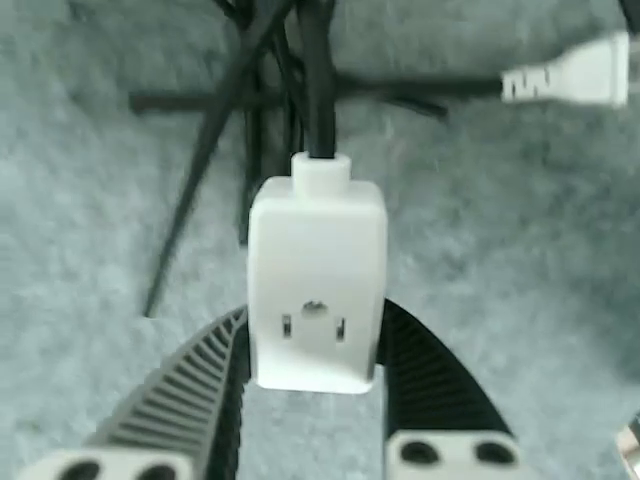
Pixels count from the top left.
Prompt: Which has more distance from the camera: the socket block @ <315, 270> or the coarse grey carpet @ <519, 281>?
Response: The coarse grey carpet

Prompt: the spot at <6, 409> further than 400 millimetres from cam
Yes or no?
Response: No

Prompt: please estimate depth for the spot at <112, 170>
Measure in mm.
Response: 170 millimetres

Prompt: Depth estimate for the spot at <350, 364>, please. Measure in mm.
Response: 111 millimetres

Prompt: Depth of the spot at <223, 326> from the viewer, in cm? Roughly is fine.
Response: 11 centimetres

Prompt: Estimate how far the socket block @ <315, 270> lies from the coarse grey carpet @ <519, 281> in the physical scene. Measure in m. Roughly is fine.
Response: 0.13 metres

